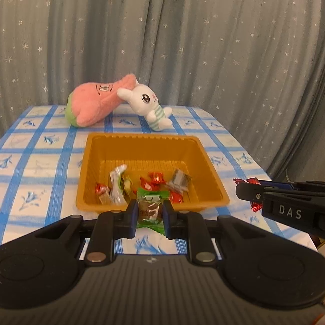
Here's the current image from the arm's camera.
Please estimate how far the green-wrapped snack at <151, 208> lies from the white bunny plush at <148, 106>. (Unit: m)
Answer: 0.431 metres
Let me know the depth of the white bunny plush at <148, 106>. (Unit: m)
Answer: 0.529 metres
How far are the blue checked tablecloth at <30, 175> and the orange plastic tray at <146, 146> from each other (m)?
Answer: 0.290 metres
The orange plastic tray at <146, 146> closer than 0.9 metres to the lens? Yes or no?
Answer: Yes
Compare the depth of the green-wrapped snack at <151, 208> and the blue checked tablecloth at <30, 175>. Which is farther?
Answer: The blue checked tablecloth
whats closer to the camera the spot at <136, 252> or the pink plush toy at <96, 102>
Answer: The spot at <136, 252>
